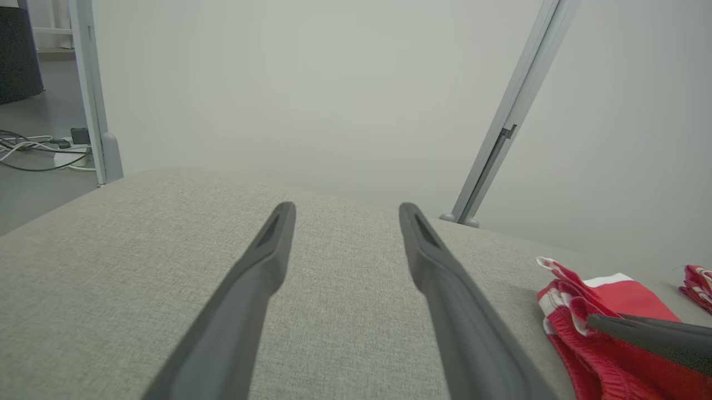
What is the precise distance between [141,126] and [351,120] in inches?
22.57

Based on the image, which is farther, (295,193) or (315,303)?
(295,193)

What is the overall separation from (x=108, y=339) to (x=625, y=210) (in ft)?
3.33

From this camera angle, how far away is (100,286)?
0.21m

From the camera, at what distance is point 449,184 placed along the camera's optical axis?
70.2 centimetres

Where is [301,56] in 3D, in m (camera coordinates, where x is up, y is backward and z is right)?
(0.305, -0.608, -0.119)

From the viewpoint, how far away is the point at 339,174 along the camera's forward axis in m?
0.72

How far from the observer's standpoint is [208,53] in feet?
2.04

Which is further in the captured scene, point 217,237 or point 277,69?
point 277,69

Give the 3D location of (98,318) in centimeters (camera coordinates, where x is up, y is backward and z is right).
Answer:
(-9.2, -18.9, -18.6)

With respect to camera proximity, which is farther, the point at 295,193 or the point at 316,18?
the point at 316,18

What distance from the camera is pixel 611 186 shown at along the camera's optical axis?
0.66 meters

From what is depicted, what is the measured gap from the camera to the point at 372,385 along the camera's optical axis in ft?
0.61

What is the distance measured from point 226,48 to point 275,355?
66.1 centimetres

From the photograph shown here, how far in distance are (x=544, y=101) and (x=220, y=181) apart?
68.4 cm

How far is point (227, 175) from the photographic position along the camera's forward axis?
440 millimetres

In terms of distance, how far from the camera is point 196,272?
0.24 m
